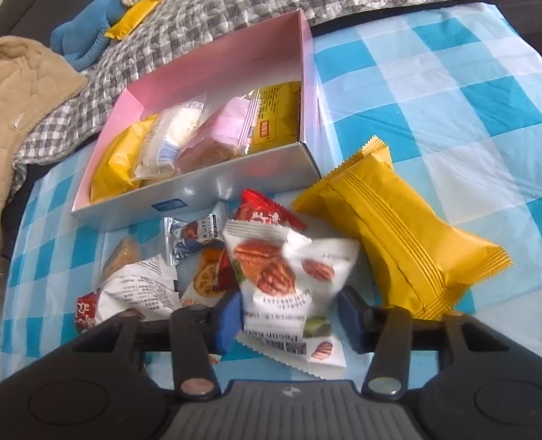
Pixel <392, 30> has a depth from the camera of 27cm.
Of pixel <131, 43> and pixel <68, 2>, the camera is closer to pixel <131, 43>.
Along the viewing axis, pixel <255, 199> lies beyond pixel <465, 346> by 14cm.
